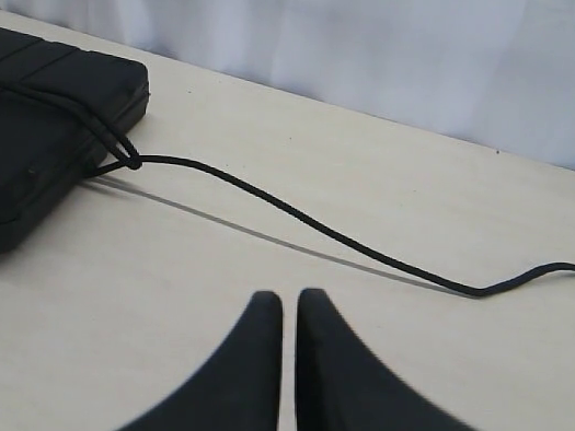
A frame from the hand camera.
Report the depth value at pixel column 234, row 188. Answer in centimeters. -> That's 50.0 cm.
Report the depth value at the knot at column 133, row 162. Answer in centimeters. -> That's 44.1 cm.
Report the depth value at pixel column 151, row 121. Answer in centimeters. -> That's 57.4 cm.
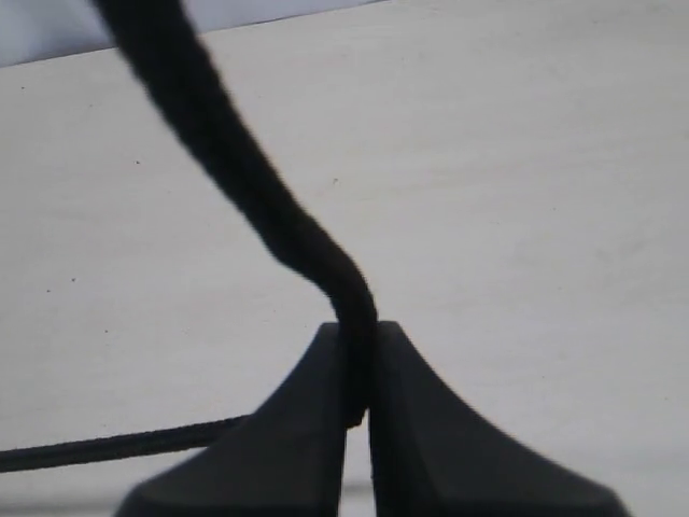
Report the depth value at pixel column 262, row 117. Answer in centimeters. -> That's 38.3 cm.
Report the depth value at pixel column 320, row 153. Answer in centimeters. -> That's 35.8 cm.
Report the depth value at pixel column 490, row 264. Answer in centimeters. -> That's 29.6 cm.
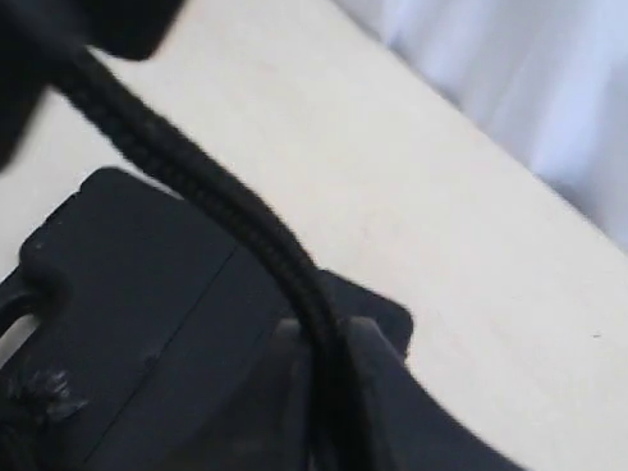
Report the depth value at pixel column 614, row 370. Answer in centimeters. -> That's 43.3 cm.
Report the depth value at pixel column 187, row 369. Answer in centimeters. -> That's 30.8 cm.
Report the depth value at pixel column 243, row 60. Answer in centimeters. -> That's 55.2 cm.
